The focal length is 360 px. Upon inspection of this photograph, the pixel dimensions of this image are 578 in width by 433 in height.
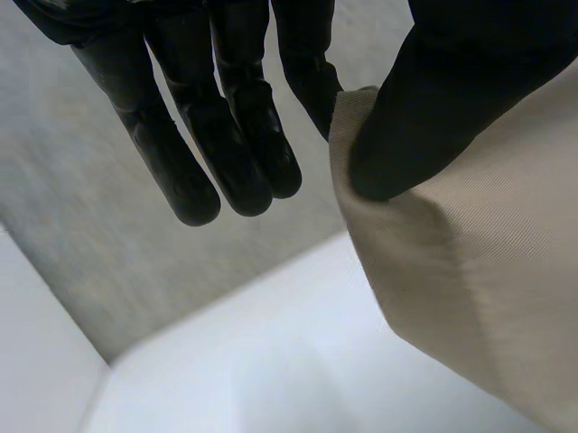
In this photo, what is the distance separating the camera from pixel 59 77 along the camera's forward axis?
550 mm

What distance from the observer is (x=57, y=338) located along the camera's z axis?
543 millimetres

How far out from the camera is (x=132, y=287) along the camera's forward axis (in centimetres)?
64.0

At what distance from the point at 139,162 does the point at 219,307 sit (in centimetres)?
29.2

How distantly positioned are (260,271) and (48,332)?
35.5 centimetres

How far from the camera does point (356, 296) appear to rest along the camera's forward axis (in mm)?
487

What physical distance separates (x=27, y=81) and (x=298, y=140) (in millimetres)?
441

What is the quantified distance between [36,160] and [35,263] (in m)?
0.17

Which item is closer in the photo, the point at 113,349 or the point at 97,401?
the point at 97,401

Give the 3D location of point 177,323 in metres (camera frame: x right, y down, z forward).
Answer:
(-0.212, 0.196, 0.667)

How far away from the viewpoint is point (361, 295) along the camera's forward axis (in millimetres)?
484

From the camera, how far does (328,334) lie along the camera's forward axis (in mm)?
437

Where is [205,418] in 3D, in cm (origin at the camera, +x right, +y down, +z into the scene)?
(-9.5, 22.4, 39.5)

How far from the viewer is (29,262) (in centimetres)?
57.5

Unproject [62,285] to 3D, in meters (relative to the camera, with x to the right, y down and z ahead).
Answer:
(-0.396, 0.115, 0.612)

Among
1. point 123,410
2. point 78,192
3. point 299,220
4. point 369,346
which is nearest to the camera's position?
point 369,346

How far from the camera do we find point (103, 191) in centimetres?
59.8

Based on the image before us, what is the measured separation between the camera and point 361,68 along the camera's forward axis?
65.9 cm

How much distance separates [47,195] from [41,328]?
0.699 ft

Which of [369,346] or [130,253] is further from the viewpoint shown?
[130,253]

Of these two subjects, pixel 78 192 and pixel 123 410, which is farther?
pixel 78 192

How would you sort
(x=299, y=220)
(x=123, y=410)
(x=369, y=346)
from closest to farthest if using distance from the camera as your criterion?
1. (x=369, y=346)
2. (x=123, y=410)
3. (x=299, y=220)

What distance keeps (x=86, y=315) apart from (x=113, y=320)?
4.6 cm
